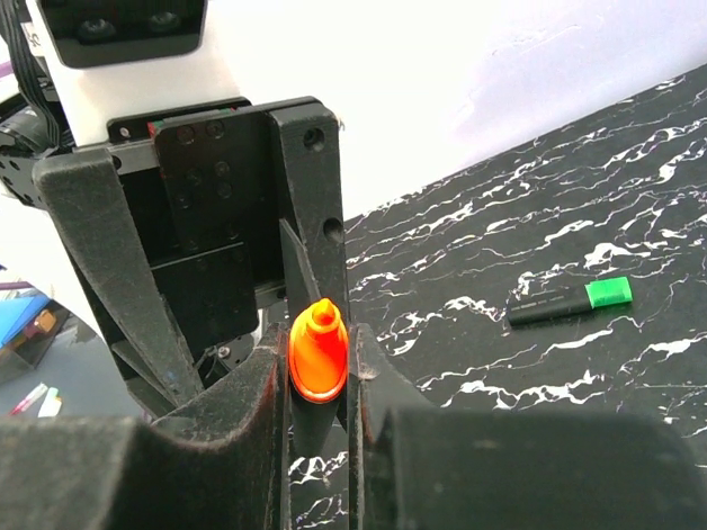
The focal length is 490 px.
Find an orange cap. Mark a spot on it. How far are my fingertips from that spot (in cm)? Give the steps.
Where the fingertips would meet: at (322, 333), depth: about 14.9 cm
Orange cap: at (319, 334), depth: about 12.3 cm
Ahead = object depth - fingertip depth = 12.3 - 14.9 = -2.6 cm
Right of the fingertips: about 0.0 cm
Down from the fingertips: about -0.3 cm
Straight-line distance = sqrt(ahead^2 + right^2 + down^2) = sqrt((-2.6)^2 + 0.0^2 + (-0.3)^2) = 2.6 cm
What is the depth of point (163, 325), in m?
0.156
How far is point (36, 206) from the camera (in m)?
0.282
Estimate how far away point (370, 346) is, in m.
0.120
